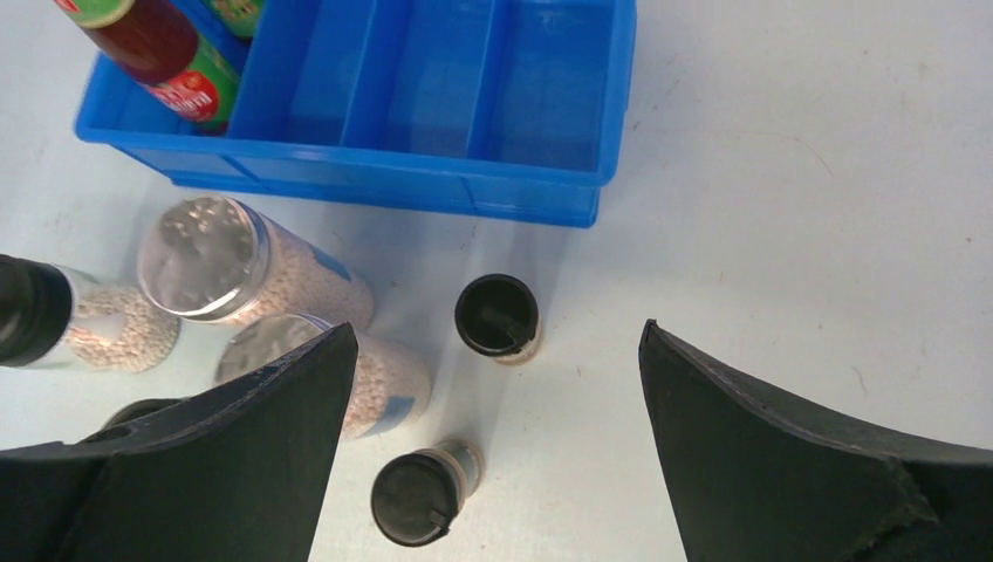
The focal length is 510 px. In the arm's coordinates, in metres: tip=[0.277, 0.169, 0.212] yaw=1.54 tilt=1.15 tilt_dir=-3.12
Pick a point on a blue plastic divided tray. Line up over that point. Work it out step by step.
Blue plastic divided tray: pixel (422, 104)
Where the gripper would land: (536, 379)
Gap right in the image ≈ -0.084 m
Gap up in the image ≈ 0.211 m
Image right, in the arm's axes = (cos(yaw), sin(yaw)) = (cos(1.54), sin(1.54)) = (0.031, 1.000)
Image up, in the arm's axes = (-sin(yaw), cos(yaw)) = (-1.000, 0.031)
Move = gap right · image right + gap up · image up = -0.084 · (0.031, 1.000) + 0.211 · (-1.000, 0.031) = (-0.214, -0.077) m
New position = tip + move = (0.277, 0.169) + (-0.214, -0.077) = (0.063, 0.092) m
Distance to move = √((-0.214)² + (-0.077)²) = 0.227 m
Lined up before the move (within 0.02 m)? 0.227 ≥ 0.02, so no
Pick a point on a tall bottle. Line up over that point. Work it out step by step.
Tall bottle: pixel (139, 29)
Where the gripper would land: (536, 379)
Gap right in the image ≈ -0.219 m
Gap up in the image ≈ 0.194 m
Image right, in the arm's axes = (cos(yaw), sin(yaw)) = (cos(1.54), sin(1.54)) = (0.031, 1.000)
Image up, in the arm's axes = (-sin(yaw), cos(yaw)) = (-1.000, 0.031)
Move = gap right · image right + gap up · image up = -0.219 · (0.031, 1.000) + 0.194 · (-1.000, 0.031) = (-0.201, -0.213) m
New position = tip + move = (0.277, 0.169) + (-0.201, -0.213) = (0.076, -0.044) m
Distance to move = √((-0.201)² + (-0.213)²) = 0.293 m
Lined up before the move (within 0.02 m)? 0.293 ≥ 0.02, so no
